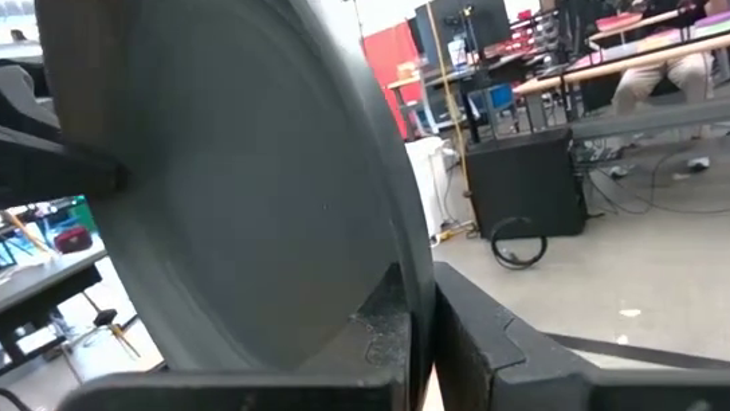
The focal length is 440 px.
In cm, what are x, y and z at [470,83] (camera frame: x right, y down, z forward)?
(73.8, -84.9, 301.6)

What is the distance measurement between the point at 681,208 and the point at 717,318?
0.965 metres

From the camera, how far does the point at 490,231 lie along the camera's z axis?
2.565m

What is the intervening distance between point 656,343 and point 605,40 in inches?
75.72

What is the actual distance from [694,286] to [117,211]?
2.087 metres

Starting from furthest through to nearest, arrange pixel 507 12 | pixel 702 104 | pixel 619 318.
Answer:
pixel 507 12
pixel 702 104
pixel 619 318

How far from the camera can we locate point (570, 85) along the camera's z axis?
2563 mm

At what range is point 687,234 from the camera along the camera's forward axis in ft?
6.662

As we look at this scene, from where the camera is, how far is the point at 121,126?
18.9cm

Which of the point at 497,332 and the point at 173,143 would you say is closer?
the point at 497,332

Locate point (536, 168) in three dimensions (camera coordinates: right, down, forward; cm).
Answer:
(93.2, -20.1, 233.5)

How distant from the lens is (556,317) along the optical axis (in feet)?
5.904

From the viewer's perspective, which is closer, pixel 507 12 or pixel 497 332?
pixel 497 332

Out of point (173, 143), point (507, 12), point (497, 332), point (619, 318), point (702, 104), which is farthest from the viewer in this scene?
point (507, 12)

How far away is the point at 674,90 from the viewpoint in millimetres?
2434

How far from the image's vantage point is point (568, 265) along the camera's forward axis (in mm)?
2124

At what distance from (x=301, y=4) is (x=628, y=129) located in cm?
272.0

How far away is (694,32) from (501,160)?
1.123 metres

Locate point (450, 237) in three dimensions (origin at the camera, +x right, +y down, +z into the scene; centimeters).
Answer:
(57.8, 21.3, 293.6)

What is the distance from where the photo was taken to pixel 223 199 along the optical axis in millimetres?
172

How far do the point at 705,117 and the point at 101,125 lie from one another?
2652mm

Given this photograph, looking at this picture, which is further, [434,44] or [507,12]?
[434,44]

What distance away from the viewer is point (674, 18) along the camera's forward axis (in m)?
2.224
